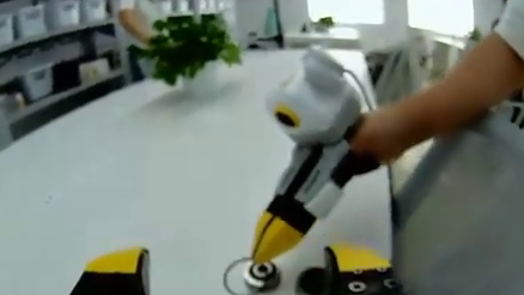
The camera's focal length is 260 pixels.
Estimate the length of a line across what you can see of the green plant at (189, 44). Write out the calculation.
Physical size ≈ 28.9 cm
Edge pixels: (148, 58), (228, 32)
Size in pixels = √((228 - 148)² + (58 - 32)²) = 84 px
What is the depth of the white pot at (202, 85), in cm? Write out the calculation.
Physical size ≈ 11.9 cm
Edge pixels: (189, 92), (217, 73)
Size in pixels = √((217 - 189)² + (92 - 73)²) = 34 px
Distance = focal length · physical size / size in pixels = 260 · 11.9 / 34 = 91.0 cm
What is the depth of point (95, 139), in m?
0.676
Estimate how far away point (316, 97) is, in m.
0.207
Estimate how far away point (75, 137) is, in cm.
71.2
